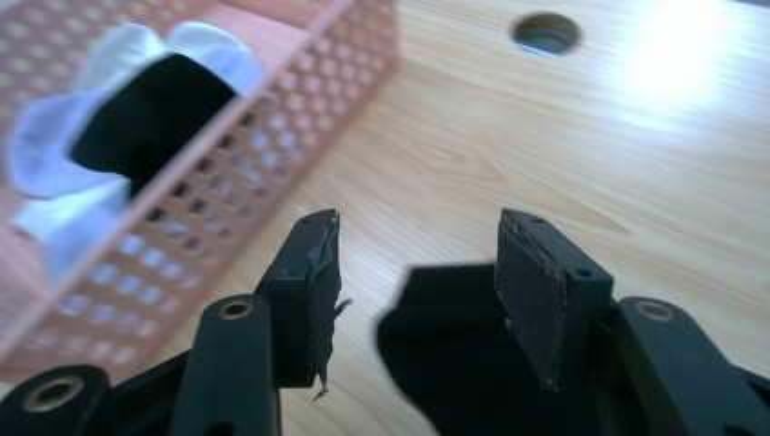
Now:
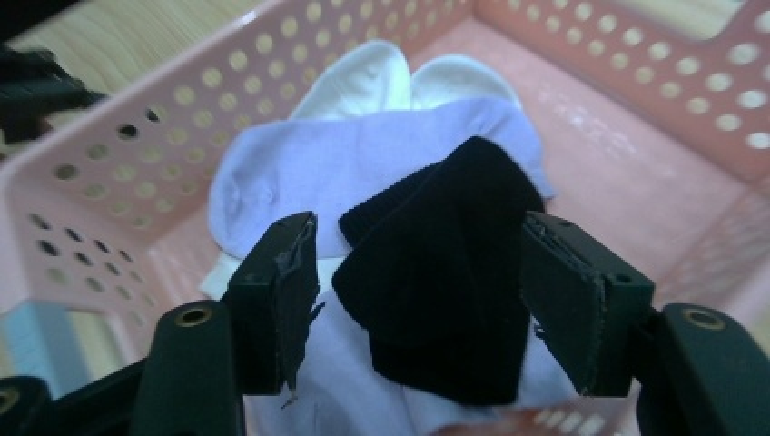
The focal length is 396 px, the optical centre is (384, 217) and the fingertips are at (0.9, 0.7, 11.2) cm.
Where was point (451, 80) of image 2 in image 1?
[195, 42]
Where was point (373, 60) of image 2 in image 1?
[131, 40]
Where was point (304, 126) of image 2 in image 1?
[85, 98]
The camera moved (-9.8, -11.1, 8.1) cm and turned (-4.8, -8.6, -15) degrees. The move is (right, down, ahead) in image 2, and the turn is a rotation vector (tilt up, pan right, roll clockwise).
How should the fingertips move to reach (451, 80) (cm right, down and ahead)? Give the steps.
Same point in image 1: (195, 42)
Lens distortion: small
Without the rotation = (195, 42) rotated by (4.8, 8.6, 15) degrees = (311, -25)
Disparity in x = 311 − 451 = -140 px
Pixels from centre = 311 − 384 = -73 px
Depth = (focal length × move right − pixels from centre × move ahead) / disparity = (396 × (-9.8) − (-73) × 8.1) / (-140) = (-3880.8 − (-591.3)) / (-140) = -3289.5 / (-140) = 23.5 cm
Right of the camera = (x − centre x) × depth / focal length = (451 − 384) × 23.5 / 396 = 4.0 cm
Down from the camera = (y − centre y) × depth / focal length = (80 − 217) × 23.5 / 396 = -8.1 cm
From the fingertips = (right, down, depth) − fingertips = (4.0, -8.1, 23.5) − (0.9, 0.7, 11.2) = (3.1, -8.8, 12.3) cm
Between the fingers? no
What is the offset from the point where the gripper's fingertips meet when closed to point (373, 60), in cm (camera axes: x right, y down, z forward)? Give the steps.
Same point in image 1: (131, 40)
Lens distortion: small
Without the rotation = (131, 40) rotated by (4.8, 8.6, 15) degrees = (253, -38)
Disparity in x = 253 − 373 = -120 px
Pixels from centre = 253 − 384 = -131 px
Depth = (focal length × move right − pixels from centre × move ahead) / disparity = (396 × (-9.8) − (-131) × 8.1) / (-120) = (-3880.8 − (-1061.1)) / (-120) = -2819.7 / (-120) = 23.5 cm
Right of the camera = (x − centre x) × depth / focal length = (373 − 384) × 23.5 / 396 = -0.7 cm
Down from the camera = (y − centre y) × depth / focal length = (60 − 217) × 23.5 / 396 = -9.3 cm
From the fingertips = (right, down, depth) − fingertips = (-0.7, -9.3, 23.5) − (0.9, 0.7, 11.2) = (-1.6, -10.0, 12.3) cm
Between the fingers? no
